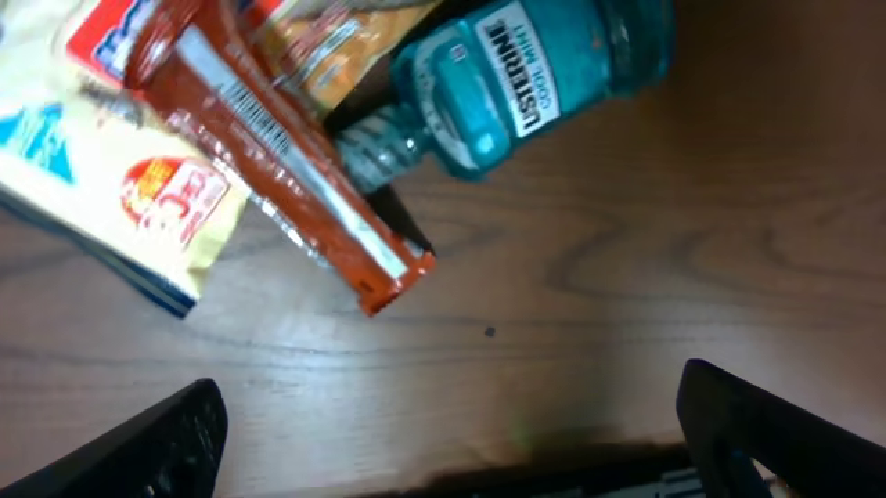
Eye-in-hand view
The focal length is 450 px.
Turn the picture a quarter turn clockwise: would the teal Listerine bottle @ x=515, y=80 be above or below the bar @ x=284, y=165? Below
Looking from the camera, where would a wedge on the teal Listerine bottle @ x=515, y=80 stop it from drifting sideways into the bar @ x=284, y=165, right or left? Left
